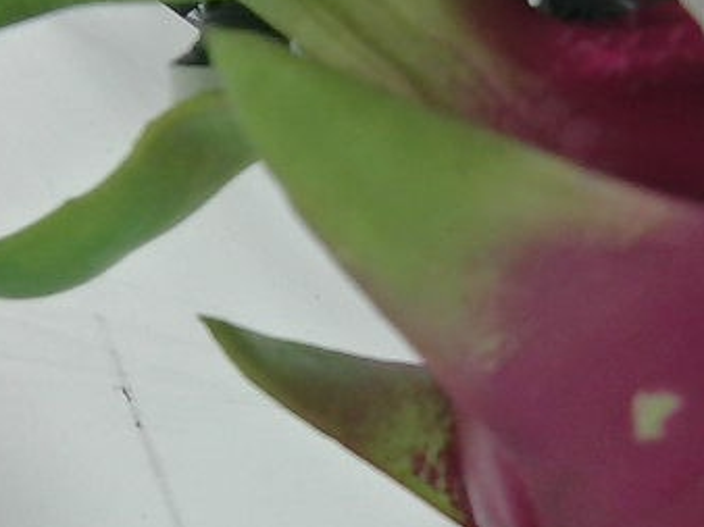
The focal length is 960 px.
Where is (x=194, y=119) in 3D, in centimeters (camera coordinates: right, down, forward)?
(-2.2, -2.0, 13.2)

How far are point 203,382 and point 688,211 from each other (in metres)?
0.394

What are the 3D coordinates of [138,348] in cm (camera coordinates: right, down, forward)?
(-9.3, 3.7, 42.7)

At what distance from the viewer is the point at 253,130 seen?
9.6 centimetres

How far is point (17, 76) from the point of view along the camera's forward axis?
48.6cm

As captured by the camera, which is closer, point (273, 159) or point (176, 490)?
point (273, 159)

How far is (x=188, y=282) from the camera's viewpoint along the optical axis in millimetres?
510

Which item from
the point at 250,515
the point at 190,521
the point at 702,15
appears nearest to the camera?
the point at 702,15

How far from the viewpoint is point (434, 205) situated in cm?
8.7

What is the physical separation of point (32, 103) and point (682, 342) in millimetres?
449

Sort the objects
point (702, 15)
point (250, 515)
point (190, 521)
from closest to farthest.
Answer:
point (702, 15)
point (190, 521)
point (250, 515)

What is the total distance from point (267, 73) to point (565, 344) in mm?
38

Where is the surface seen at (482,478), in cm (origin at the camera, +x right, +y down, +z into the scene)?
(1.4, 2.3, 10.7)

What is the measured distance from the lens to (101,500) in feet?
1.142

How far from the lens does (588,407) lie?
0.288ft

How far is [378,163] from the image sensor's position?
8.9cm

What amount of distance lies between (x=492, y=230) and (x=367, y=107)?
0.017 metres

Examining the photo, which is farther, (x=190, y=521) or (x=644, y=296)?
(x=190, y=521)

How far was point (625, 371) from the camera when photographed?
85 millimetres

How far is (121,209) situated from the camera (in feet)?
0.456

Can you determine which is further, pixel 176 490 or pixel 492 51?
pixel 176 490

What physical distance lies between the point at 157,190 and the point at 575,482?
73 millimetres

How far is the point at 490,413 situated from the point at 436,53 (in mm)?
34
